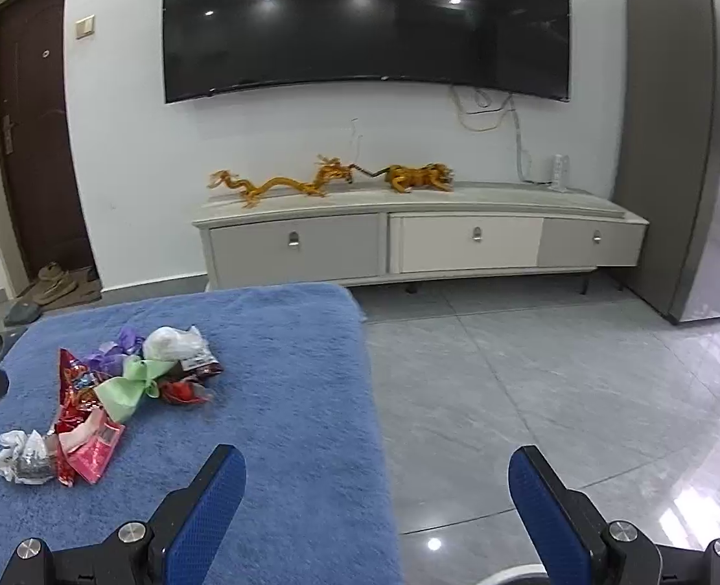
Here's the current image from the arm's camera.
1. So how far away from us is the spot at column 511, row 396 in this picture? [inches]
40.8 in or so.
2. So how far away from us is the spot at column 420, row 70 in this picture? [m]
It's roughly 1.290 m from the lens.
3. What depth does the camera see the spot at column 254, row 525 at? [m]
It's about 0.252 m away.
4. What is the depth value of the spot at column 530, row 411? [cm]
That's 97.7 cm.
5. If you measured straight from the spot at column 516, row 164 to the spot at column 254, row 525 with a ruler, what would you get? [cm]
About 167.7 cm.
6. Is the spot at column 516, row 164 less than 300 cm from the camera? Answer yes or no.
Yes.
